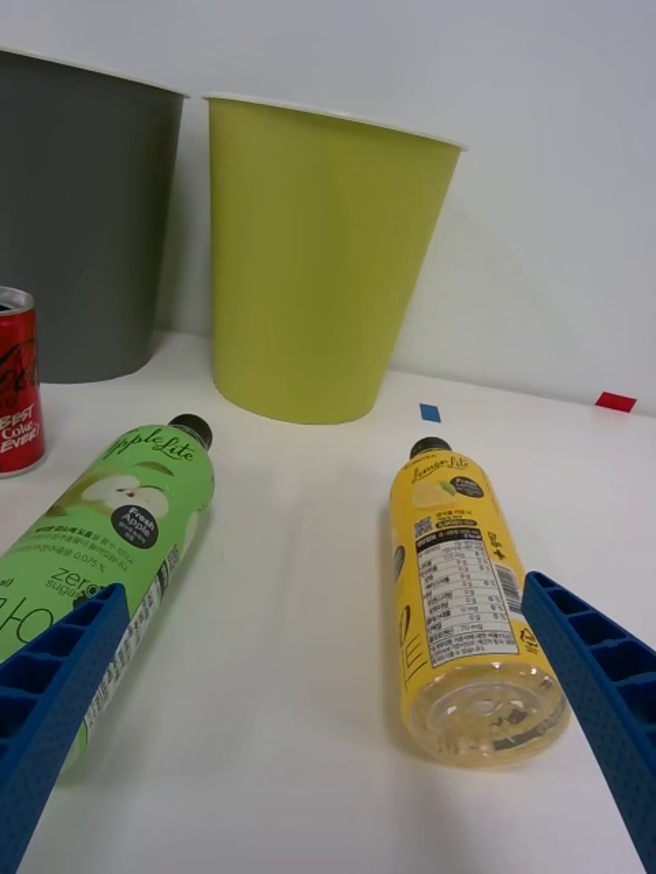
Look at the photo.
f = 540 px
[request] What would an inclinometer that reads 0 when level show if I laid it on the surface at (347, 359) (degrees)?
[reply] 85 degrees
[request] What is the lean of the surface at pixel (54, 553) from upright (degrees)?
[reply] 84 degrees
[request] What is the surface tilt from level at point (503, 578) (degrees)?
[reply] 7 degrees
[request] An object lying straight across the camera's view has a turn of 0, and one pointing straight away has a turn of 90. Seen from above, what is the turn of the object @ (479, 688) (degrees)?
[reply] 89 degrees
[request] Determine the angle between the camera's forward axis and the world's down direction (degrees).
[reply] 62 degrees
